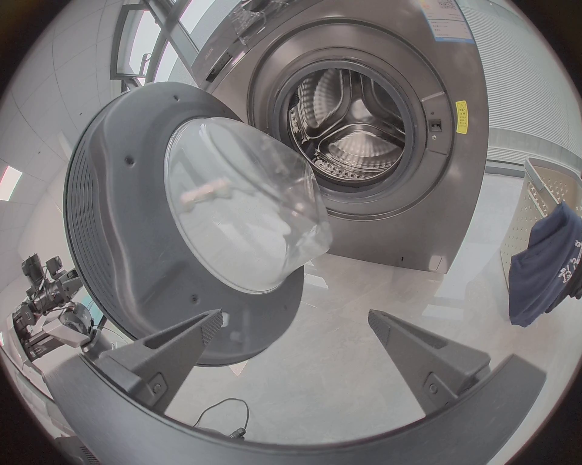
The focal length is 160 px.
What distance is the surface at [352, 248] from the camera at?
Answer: 548 millimetres
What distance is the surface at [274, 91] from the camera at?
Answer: 269 millimetres
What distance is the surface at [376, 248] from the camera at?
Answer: 479 millimetres
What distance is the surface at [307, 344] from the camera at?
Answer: 463 millimetres
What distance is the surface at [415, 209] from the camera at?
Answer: 306 millimetres
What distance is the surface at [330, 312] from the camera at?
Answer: 510 millimetres
